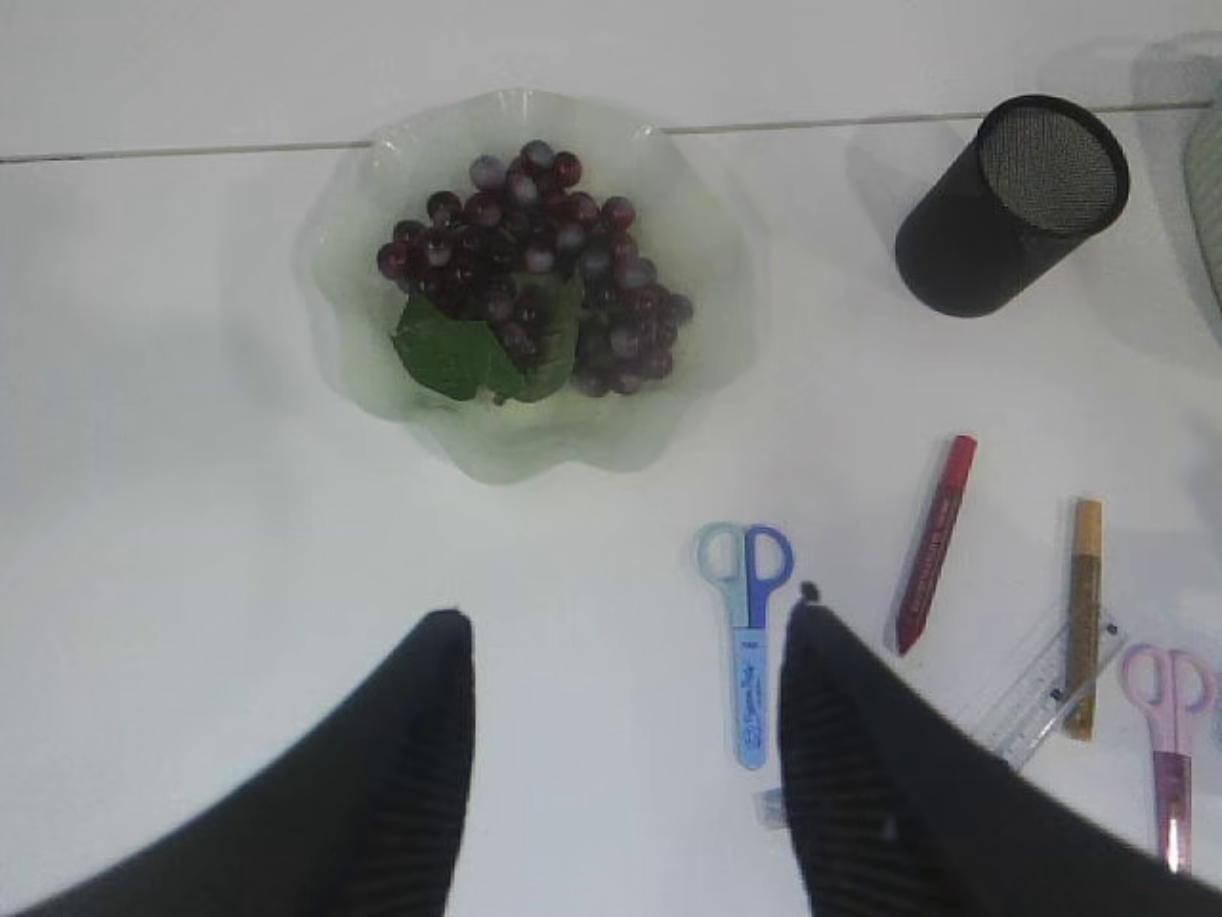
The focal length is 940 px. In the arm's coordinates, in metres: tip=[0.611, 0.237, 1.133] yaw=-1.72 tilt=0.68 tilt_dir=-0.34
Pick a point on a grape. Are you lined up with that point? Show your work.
Grape: pixel (485, 172)
Going straight down, the gripper lands at: (510, 704)
Error right in the image ≈ -0.025 m
Error up in the image ≈ 0.257 m
Image right, in the arm's axes = (cos(yaw), sin(yaw)) = (cos(-1.72), sin(-1.72)) = (-0.149, -0.989)
Image up, in the arm's axes = (-sin(yaw), cos(yaw)) = (0.989, -0.149)
Move = error right × image right + error up × image up = -0.025 × (-0.149, -0.989) + 0.257 × (0.989, -0.149) = (0.258, -0.014) m
Target = tip + move = (0.611, 0.237) + (0.258, -0.014) = (0.869, 0.223) m
Length of the move = √(0.258² + (-0.014)²) = 0.258 m
Lined up (within 0.02 m)? 0.258 ≥ 0.02, so no
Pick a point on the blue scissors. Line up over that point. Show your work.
Blue scissors: pixel (745, 591)
Going straight down, the gripper lands at: (510, 704)
Error right in the image ≈ 0.121 m
Error up in the image ≈ 0.059 m
Image right, in the arm's axes = (cos(yaw), sin(yaw)) = (cos(-1.72), sin(-1.72)) = (-0.149, -0.989)
Image up, in the arm's axes = (-sin(yaw), cos(yaw)) = (0.989, -0.149)
Move = error right × image right + error up × image up = 0.121 × (-0.149, -0.989) + 0.059 × (0.989, -0.149) = (0.040, -0.128) m
Target = tip + move = (0.611, 0.237) + (0.040, -0.128) = (0.651, 0.109) m
Length of the move = √(0.040² + (-0.128)²) = 0.134 m
Lined up to begin with (within 0.02 m)? 0.134 ≥ 0.02, so no
